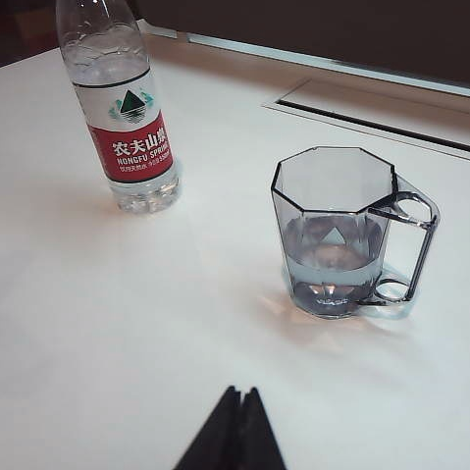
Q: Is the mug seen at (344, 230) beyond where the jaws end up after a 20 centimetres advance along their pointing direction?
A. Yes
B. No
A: B
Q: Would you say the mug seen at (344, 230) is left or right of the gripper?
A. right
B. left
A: A
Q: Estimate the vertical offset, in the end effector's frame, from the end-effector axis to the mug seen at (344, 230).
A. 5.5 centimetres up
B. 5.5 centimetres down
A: B
